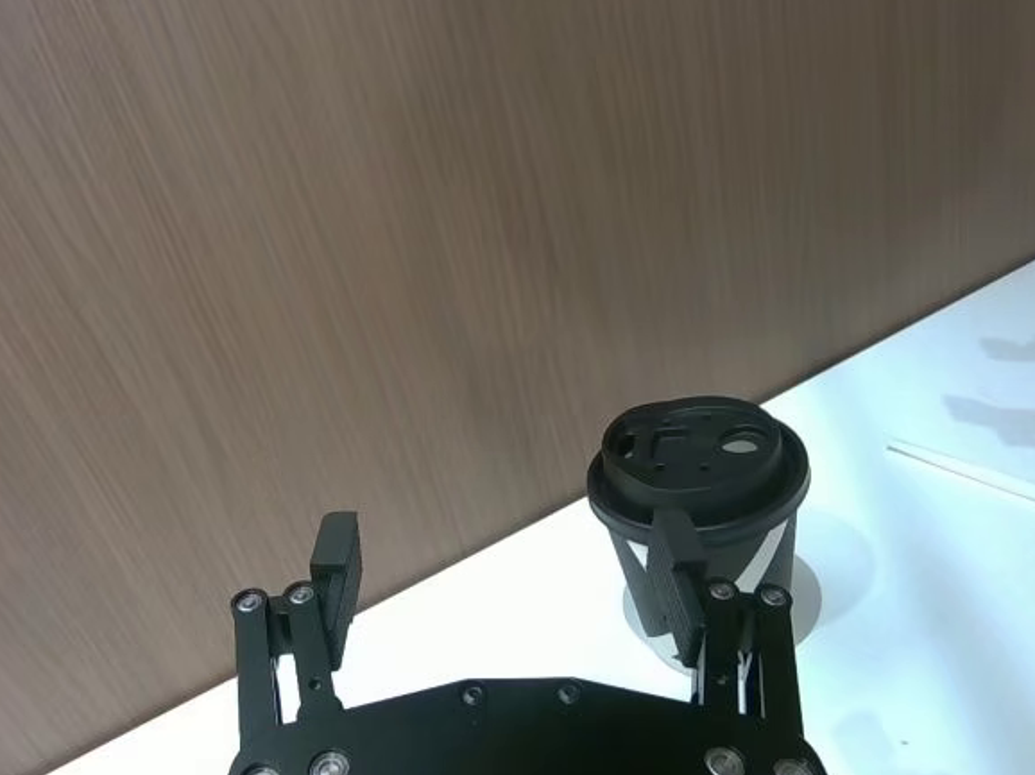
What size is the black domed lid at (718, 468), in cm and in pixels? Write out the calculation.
Real span ≈ 8.5 cm
Endpoints: (589, 471), (808, 467)
Span in pixels = √((808 - 589)² + (471 - 467)²) = 219 px
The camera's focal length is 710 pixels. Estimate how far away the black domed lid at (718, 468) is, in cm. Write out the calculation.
Depth = focal length · real span / span in pixels = 710 · 8.5 / 219 = 27.6 cm
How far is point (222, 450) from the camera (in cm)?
35.8
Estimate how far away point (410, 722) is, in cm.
11.8
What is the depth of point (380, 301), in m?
0.370
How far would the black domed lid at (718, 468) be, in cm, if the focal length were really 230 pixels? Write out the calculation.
Depth = focal length · real span / span in pixels = 230 · 8.5 / 219 = 8.9 cm
